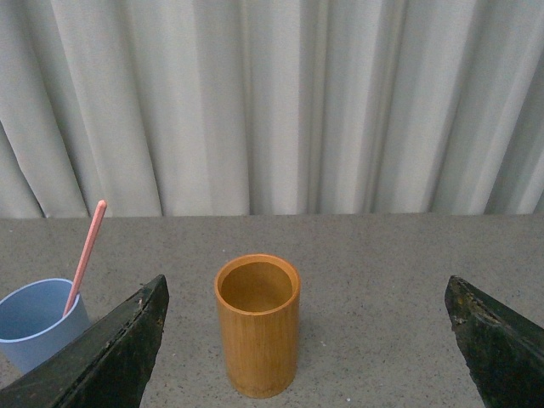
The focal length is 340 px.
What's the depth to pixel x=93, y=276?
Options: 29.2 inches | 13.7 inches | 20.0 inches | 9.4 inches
20.0 inches
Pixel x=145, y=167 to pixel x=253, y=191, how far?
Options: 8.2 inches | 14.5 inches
8.2 inches
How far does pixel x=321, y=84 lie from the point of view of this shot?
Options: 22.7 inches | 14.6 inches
22.7 inches
